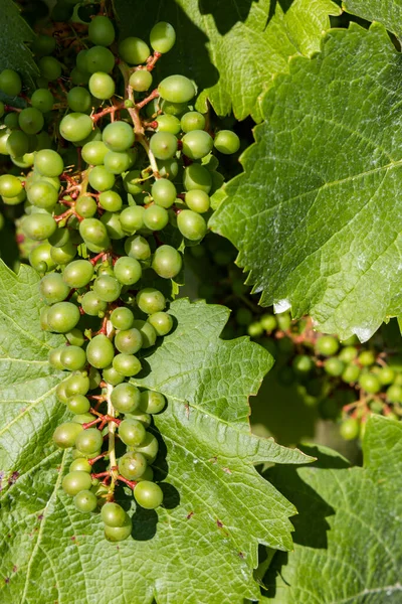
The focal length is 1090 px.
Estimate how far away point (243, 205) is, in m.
0.338
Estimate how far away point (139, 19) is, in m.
0.370
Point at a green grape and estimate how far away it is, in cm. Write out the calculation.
Location: (99, 351)
Endpoints: (99, 333), (99, 368)
Size in pixels = 368 - 333 = 35 px
True size ≈ 1.1 cm
Depth = focal length * true size / size in pixels = 1090 * 1.1 / 35 = 34.3 cm
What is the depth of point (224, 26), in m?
0.379
